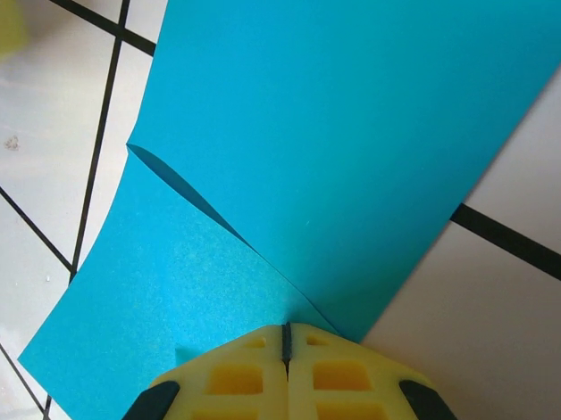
depth at the point at x=154, y=100 (inches): 4.4
the point at x=115, y=273 camera depth (inches): 5.2
nearer item, the point at x=92, y=119 vs the point at x=304, y=55: point at x=304, y=55
the point at x=439, y=27 observed depth (inches): 2.6
